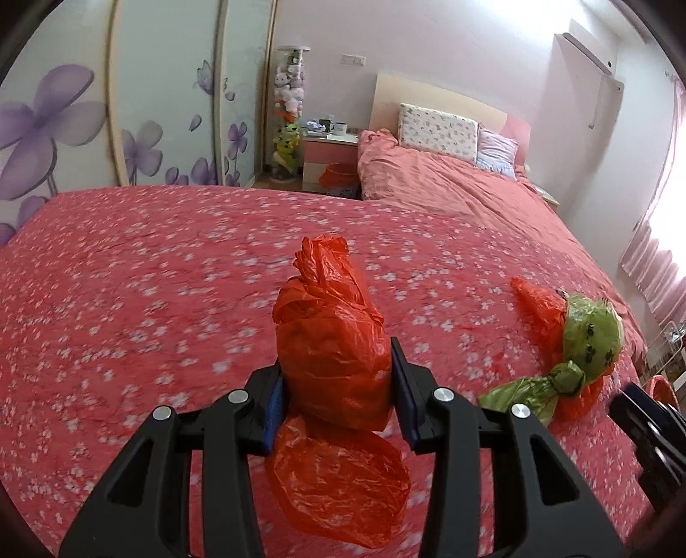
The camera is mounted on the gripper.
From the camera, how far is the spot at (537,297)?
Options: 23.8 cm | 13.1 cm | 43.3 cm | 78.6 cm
23.8 cm
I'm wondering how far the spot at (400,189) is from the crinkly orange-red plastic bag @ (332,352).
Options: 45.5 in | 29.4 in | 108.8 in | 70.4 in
45.5 in
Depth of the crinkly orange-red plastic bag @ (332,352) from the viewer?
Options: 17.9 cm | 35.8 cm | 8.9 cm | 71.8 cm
8.9 cm
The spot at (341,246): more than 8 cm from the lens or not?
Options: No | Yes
Yes
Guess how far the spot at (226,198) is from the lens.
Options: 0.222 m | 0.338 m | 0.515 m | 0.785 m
0.338 m
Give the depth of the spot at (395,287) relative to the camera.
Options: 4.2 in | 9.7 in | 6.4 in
9.7 in
